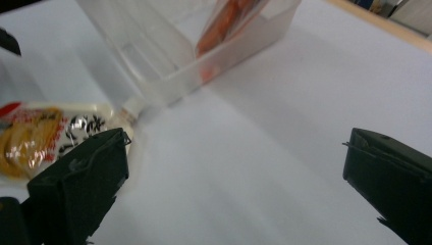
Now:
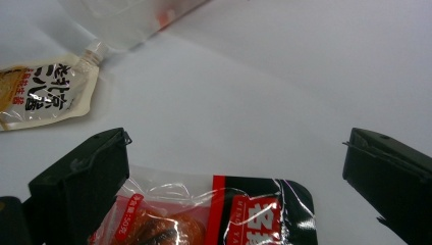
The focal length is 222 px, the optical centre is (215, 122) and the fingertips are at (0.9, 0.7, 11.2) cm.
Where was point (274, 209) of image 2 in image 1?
out of view
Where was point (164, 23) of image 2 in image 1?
[207, 78]
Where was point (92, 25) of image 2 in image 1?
[136, 83]
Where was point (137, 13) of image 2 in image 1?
[182, 76]
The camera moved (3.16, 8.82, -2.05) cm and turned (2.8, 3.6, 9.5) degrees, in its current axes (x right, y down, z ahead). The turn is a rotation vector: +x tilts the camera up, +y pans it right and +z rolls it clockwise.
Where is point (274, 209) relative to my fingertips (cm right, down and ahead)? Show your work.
Same point in image 1: out of view, so can't triangulate
Estimated depth ≈ 14.3 cm
Right of the camera = (x - centre x) × depth / focal length = (274 - 215) × 14.3 / 222 = 3.8 cm
Down from the camera = (y - centre y) × depth / focal length = (209 - 122) × 14.3 / 222 = 5.6 cm
From the fingertips = (right, down, depth) - fingertips = (3.8, 5.6, 14.3) - (0.9, 0.7, 11.2) = (2.9, 4.9, 3.1) cm
Between the fingers? no
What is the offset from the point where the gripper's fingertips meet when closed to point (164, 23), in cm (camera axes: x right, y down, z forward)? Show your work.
Same point in image 1: (207, 78)
Lens distortion: small
With the camera's turn undone = (207, 78) rotated by (-2.8, -3.6, -9.5) degrees = (187, 92)
Parallax in y = 92 - 23 = 69 px
Pixels from centre = 92 - 122 = -30 px
Depth = (focal length × move down - pixels from centre × move ahead) / parallax = (222 × 8.82 - (-30) × (-2.05)) / 69 = (1958.04 - 61.5) / 69 = 1896.54 / 69 = 27.5 cm
Right of the camera = (x - centre x) × depth / focal length = (164 - 215) × 27.5 / 222 = -6.3 cm
Down from the camera = (y - centre y) × depth / focal length = (23 - 122) × 27.5 / 222 = -12.3 cm
From the fingertips = (right, down, depth) - fingertips = (-6.3, -12.3, 27.5) - (0.9, 0.7, 11.2) = (-7.2, -13.0, 16.3) cm
Between the fingers? no
